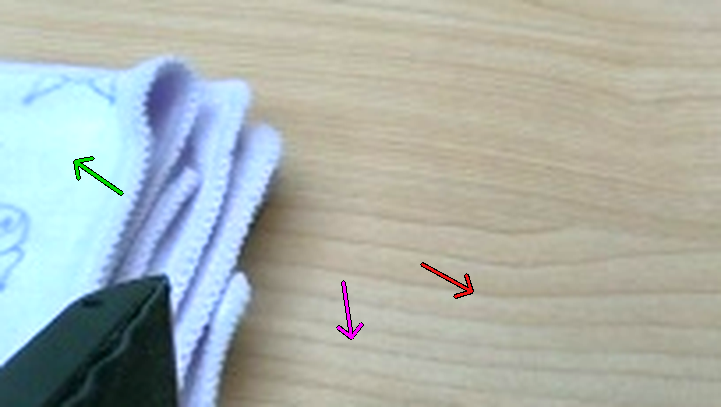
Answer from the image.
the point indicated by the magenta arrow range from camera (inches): 6.7
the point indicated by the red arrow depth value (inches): 6.8
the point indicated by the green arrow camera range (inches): 7.4
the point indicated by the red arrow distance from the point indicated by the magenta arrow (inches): 1.1
